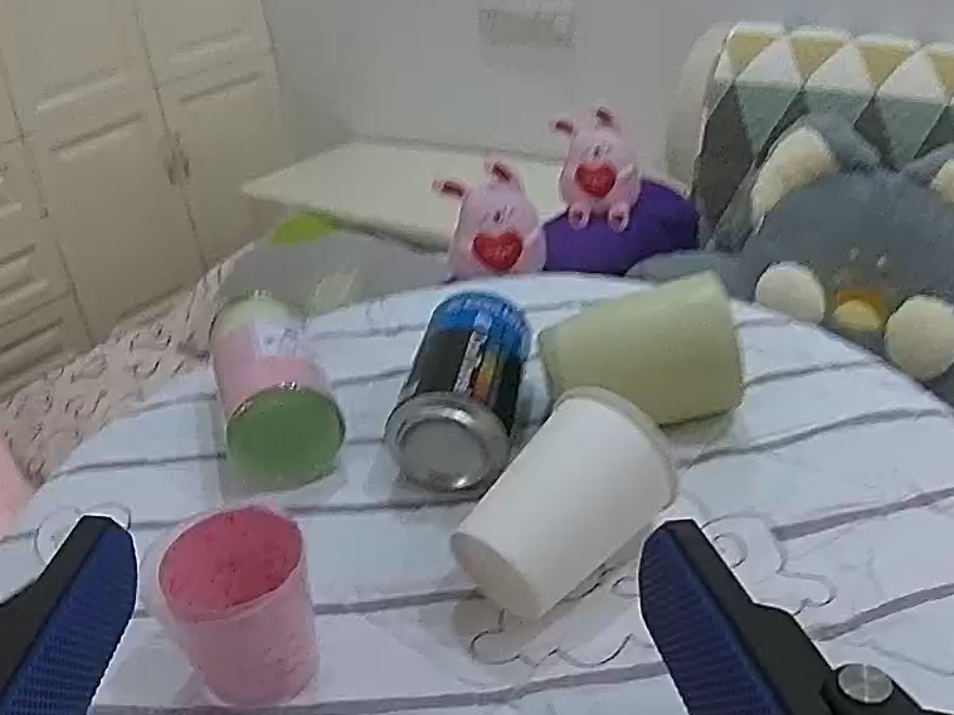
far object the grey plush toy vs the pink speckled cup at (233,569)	grey plush toy
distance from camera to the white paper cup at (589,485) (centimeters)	31.5
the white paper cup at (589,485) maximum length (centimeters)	10.6
